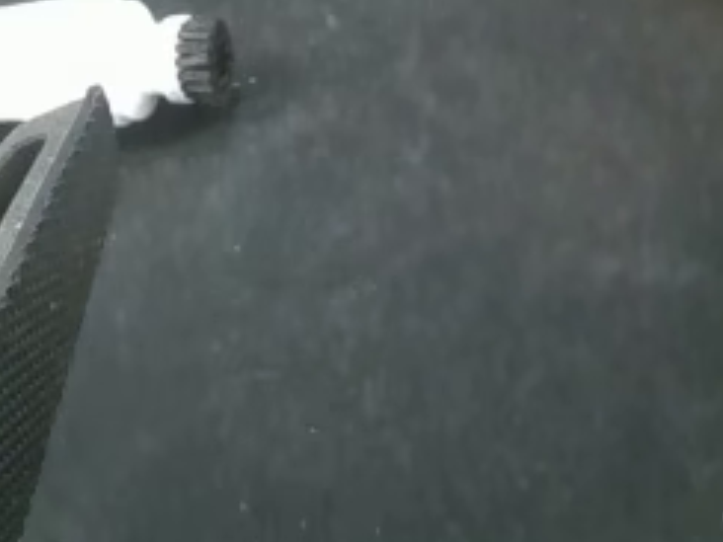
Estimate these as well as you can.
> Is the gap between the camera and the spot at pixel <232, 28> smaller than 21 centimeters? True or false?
false
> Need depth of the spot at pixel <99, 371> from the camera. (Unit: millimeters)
approx. 278 millimeters
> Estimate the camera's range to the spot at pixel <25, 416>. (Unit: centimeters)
approx. 10.2 centimeters
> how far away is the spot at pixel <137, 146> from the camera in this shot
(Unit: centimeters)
approx. 30.9 centimeters
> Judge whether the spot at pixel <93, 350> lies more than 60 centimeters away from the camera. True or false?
false
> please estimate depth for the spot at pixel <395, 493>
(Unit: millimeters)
approx. 245 millimeters
